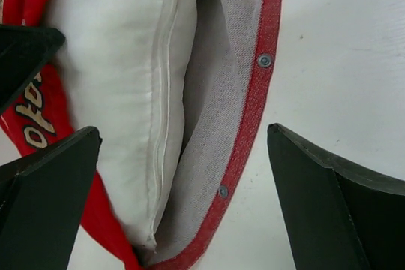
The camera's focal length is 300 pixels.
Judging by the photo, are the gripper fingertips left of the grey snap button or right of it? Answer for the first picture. left
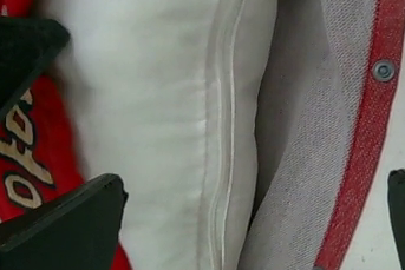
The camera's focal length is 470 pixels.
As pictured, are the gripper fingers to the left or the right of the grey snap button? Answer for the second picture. left
